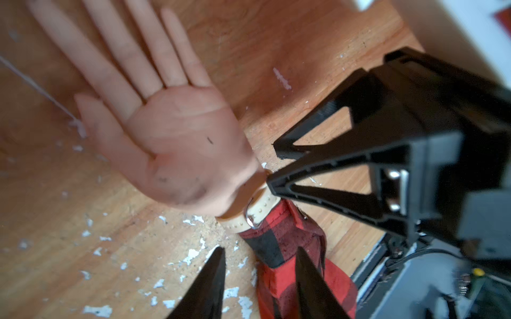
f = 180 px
If the plaid sleeve at (286, 231) shifted slightly right in the frame, would the horizontal distance between the plaid sleeve at (286, 231) and the palm at (174, 142) shrink? No
If the robot turned its wrist camera as little as possible so that the palm at (174, 142) ended up dead centre, would it turn left or right? Left
